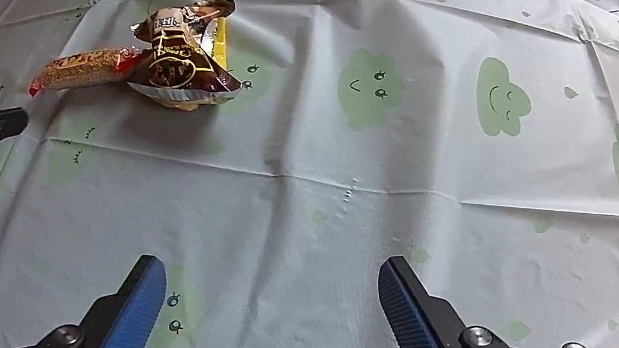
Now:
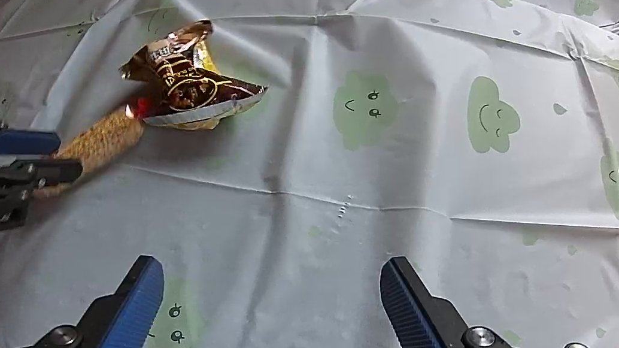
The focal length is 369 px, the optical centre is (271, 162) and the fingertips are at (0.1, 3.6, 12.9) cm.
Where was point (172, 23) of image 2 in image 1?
[172, 4]
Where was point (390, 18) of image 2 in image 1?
out of view
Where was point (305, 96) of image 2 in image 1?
[308, 76]
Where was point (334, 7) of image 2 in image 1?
out of view
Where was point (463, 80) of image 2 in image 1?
[471, 61]
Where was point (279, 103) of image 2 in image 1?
[281, 83]
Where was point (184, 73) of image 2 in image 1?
[175, 49]
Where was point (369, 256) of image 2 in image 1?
[375, 241]
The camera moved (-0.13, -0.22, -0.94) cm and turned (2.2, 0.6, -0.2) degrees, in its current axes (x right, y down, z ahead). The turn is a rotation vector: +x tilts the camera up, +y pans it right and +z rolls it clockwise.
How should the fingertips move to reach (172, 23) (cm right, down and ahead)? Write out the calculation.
Match in image 1: (172, 4)
Lens distortion: too large to triangulate
Depth by eye ≈ 31.7 cm
Right of the camera ≈ -9.2 cm
Down from the camera ≈ -12.9 cm
From the fingertips = (right, down, depth) − fingertips = (-9.2, -12.9, 31.7) − (0.1, 3.6, 12.9) = (-9.3, -16.5, 18.8) cm
Would the fingertips close on that exact spot? no
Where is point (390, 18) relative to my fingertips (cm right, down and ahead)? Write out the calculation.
Match in image 1: out of view, so can't triangulate
Depth by eye ≈ 28.1 cm
Right of the camera ≈ 9.9 cm
Down from the camera ≈ -12.0 cm
From the fingertips = (right, down, depth) − fingertips = (9.9, -12.0, 28.1) − (0.1, 3.6, 12.9) = (9.8, -15.6, 15.2) cm
Would the fingertips close on that exact spot? no
